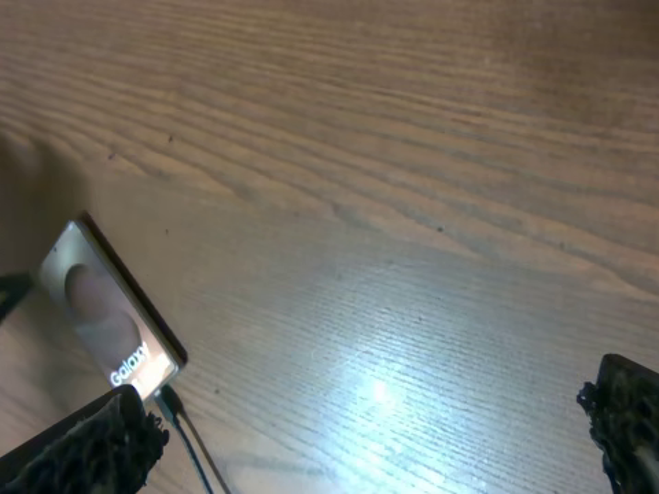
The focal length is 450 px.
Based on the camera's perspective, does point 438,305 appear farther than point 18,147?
No

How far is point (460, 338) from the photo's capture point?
0.922ft

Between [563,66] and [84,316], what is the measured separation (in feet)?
1.39

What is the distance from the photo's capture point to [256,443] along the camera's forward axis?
0.35m

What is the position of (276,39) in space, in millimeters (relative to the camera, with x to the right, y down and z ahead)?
(-37, -147, 315)

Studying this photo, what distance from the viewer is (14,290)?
39.4 centimetres

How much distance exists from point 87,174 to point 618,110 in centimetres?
40.2

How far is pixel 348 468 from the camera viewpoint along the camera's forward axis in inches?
12.58

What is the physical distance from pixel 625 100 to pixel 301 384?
275 mm

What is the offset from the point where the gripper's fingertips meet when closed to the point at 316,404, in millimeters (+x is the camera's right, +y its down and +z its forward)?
(-14, 80, 230)

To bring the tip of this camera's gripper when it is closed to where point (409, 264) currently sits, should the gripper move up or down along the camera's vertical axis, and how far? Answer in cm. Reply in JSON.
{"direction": "up", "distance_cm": 2.3}

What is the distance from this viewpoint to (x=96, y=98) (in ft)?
1.26

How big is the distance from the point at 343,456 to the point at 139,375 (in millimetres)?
189

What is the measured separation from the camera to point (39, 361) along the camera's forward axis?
1.441ft

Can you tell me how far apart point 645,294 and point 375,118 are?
19.1cm

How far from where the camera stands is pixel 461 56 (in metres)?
0.27

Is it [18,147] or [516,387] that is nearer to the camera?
[516,387]

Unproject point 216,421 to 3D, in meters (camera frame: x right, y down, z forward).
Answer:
(-0.090, 0.141, 0.362)

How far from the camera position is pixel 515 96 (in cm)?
25.7

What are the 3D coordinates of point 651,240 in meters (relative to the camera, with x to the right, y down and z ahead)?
(0.178, -0.003, 0.236)

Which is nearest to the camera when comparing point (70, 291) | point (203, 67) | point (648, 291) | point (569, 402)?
point (648, 291)

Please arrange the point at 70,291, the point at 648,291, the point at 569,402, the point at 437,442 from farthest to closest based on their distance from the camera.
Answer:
the point at 70,291, the point at 437,442, the point at 569,402, the point at 648,291

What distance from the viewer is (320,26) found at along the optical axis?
301 mm

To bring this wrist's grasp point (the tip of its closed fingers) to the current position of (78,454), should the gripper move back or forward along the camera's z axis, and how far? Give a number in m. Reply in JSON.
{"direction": "back", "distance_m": 0.018}

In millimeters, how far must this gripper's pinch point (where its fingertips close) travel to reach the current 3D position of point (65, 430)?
52

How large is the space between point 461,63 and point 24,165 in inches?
15.71
